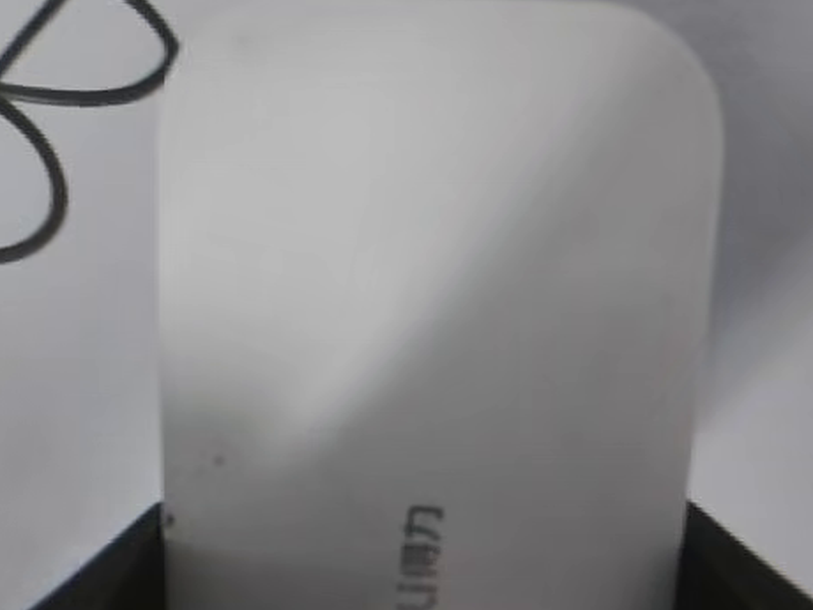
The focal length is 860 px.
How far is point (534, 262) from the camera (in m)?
0.096
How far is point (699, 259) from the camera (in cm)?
9.7
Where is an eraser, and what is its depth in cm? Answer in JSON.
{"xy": [437, 335], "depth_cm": 9.7}
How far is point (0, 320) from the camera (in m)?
0.200
